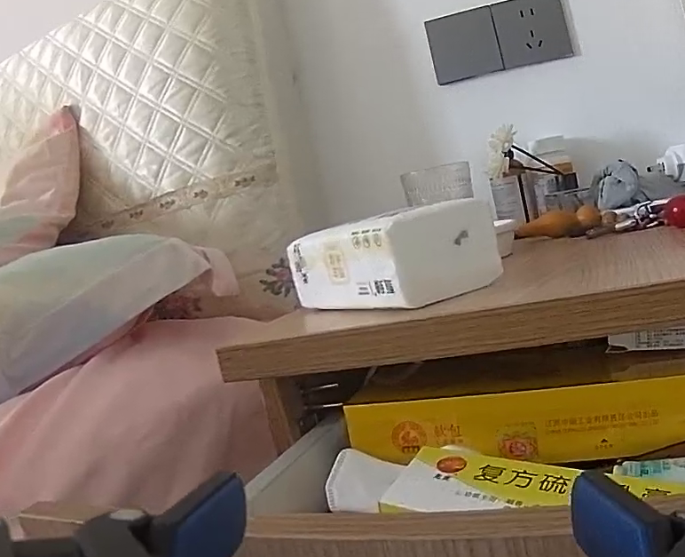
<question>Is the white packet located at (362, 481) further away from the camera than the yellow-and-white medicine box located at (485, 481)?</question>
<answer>yes</answer>
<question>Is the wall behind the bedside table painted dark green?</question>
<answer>No, the wall is white.</answer>
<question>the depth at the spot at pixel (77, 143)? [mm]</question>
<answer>about 873 millimeters</answer>
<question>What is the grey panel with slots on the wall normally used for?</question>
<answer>It is normally used to supply electrical power to plugged-in devices.</answer>
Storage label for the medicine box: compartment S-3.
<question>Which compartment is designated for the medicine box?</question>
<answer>Compartment S-3</answer>
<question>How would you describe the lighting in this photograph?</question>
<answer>The scene is brightly lit, with the upper areas appearing especially light.</answer>
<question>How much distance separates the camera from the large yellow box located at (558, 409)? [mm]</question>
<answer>about 377 millimeters</answer>
